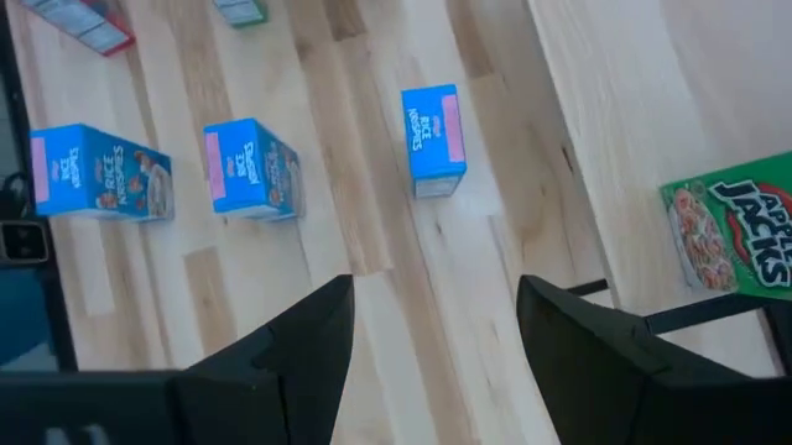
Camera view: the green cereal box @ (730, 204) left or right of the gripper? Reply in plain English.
It's right for the green cereal box @ (730, 204).

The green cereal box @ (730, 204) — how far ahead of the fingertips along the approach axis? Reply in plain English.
That'd be 4.4 inches.

